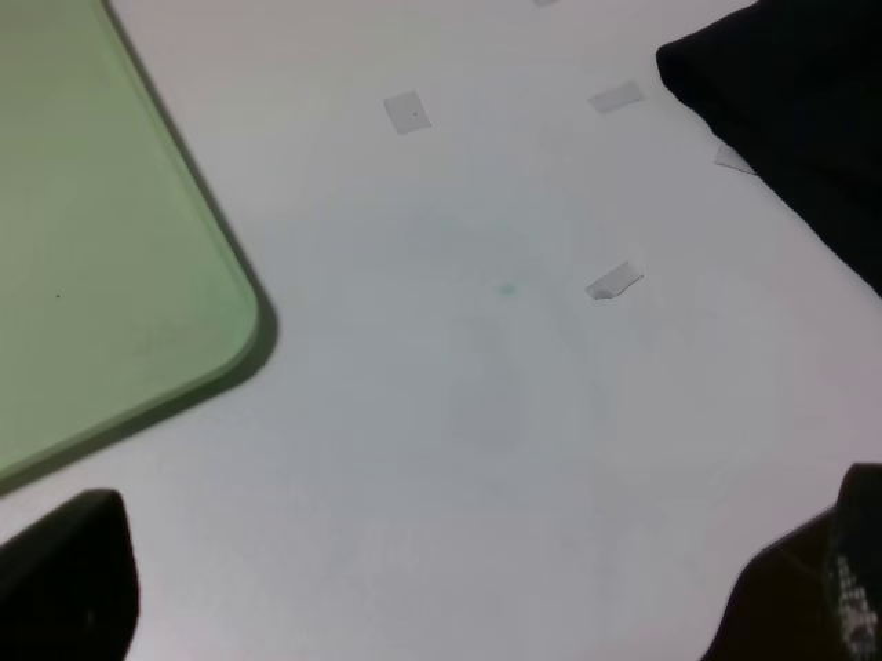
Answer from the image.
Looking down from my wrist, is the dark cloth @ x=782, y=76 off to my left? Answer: no
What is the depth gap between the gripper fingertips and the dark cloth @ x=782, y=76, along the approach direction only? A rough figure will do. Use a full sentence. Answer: The along-axis distance from the fingertips to the dark cloth @ x=782, y=76 works out to 38 cm.
